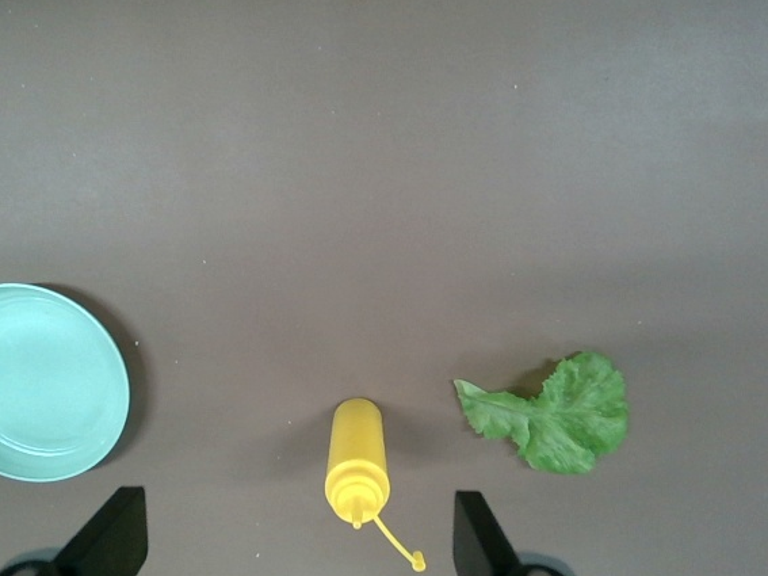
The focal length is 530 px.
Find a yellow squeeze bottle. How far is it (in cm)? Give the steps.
Pixel: (358, 484)
Endpoints: (329, 502), (389, 484)
Apparent size = √((389 − 329)² + (502 − 484)²) = 63 px
Actual size ≈ 4.4 cm
Distance = focal length × actual size ÷ apparent size = 530 × 4.4 ÷ 63 = 37.0 cm
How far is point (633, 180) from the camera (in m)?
0.462
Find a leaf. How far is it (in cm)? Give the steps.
Pixel: (574, 423)
Endpoints: (481, 435), (626, 403)
Apparent size = √((626 − 481)² + (435 − 403)²) = 148 px
Actual size ≈ 14.3 cm
Distance = focal length × actual size ÷ apparent size = 530 × 14.3 ÷ 148 = 51.2 cm
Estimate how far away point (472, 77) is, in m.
0.450
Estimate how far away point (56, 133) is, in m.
0.471
